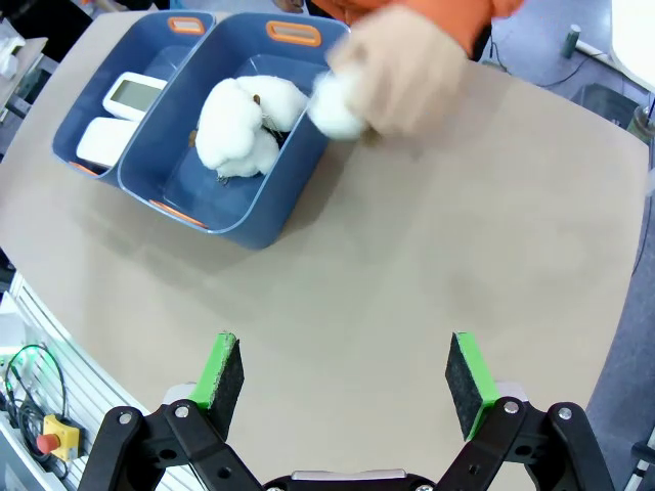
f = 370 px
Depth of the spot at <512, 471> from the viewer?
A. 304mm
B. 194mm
A. 304mm
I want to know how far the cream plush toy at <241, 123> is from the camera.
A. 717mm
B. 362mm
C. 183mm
B. 362mm
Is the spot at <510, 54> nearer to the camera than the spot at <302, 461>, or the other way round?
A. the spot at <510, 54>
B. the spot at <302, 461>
B. the spot at <302, 461>
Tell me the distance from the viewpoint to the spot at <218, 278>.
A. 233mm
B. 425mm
B. 425mm
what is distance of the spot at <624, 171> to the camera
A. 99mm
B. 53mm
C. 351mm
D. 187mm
C. 351mm
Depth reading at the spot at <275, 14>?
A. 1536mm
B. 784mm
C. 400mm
C. 400mm
